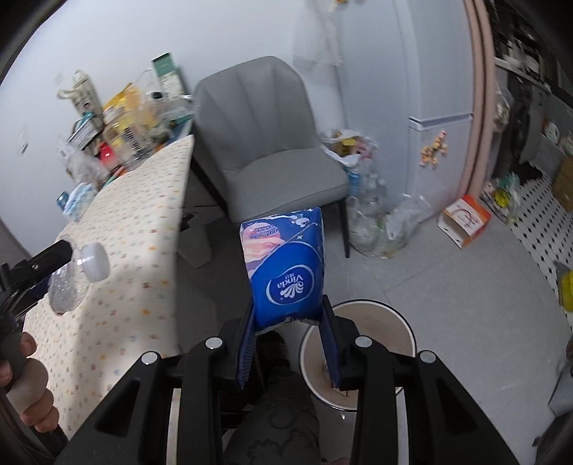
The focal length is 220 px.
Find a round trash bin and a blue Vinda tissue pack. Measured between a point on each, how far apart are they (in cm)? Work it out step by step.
Round trash bin: at (376, 320), depth ≈ 47.1 cm
Blue Vinda tissue pack: at (283, 247), depth ≈ 12.0 cm
Difference in the image plane ≈ 28.0 cm
Depth difference = 47.1 - 12.0 = 35.1 cm
Straight-line distance = √(difference in the image plane² + depth difference²) = √(28.0² + 35.1²) = 44.9 cm
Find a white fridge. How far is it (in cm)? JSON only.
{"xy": [407, 104], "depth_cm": 58.7}
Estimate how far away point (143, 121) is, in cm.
48.0
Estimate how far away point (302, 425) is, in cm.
26.6
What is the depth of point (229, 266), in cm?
118.1
